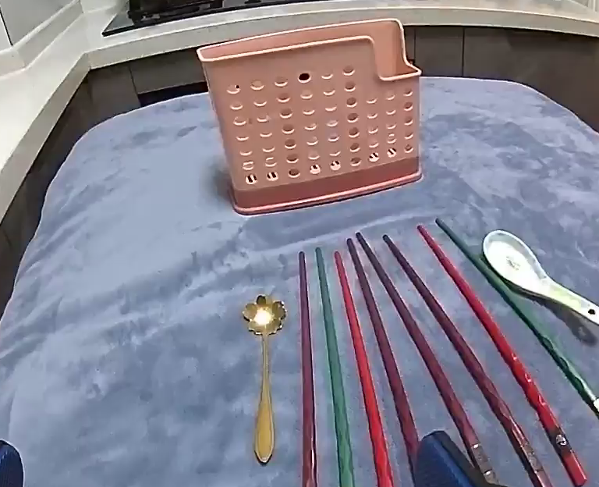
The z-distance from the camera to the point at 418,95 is 42.4 cm.
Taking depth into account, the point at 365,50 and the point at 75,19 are 115.9 cm apart.
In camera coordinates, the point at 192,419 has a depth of 27.2 cm.
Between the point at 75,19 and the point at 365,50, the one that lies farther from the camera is the point at 75,19.
